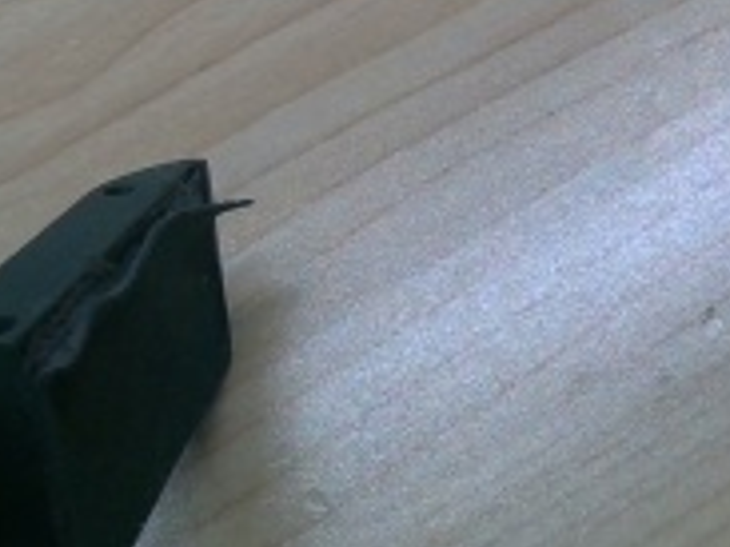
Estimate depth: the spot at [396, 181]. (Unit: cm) 11.3cm
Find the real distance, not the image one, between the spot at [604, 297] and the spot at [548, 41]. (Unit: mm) 38mm
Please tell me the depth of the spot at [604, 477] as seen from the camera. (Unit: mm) 97mm
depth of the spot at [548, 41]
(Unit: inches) 4.6in
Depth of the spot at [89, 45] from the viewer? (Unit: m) 0.127m
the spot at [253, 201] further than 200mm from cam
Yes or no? No
